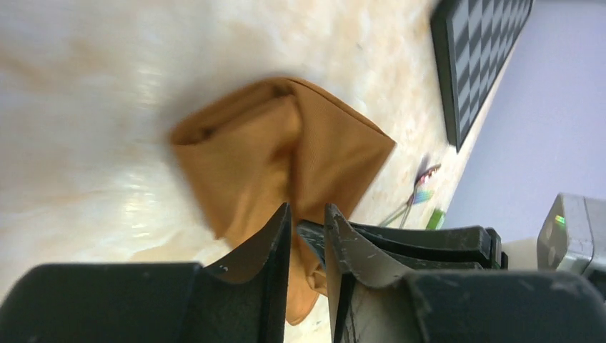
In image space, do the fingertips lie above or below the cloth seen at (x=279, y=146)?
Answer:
Below.
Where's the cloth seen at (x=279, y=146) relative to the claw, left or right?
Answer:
Left.
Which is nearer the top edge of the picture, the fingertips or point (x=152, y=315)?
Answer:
The fingertips.
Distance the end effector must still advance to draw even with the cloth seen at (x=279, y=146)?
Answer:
5.1 cm.
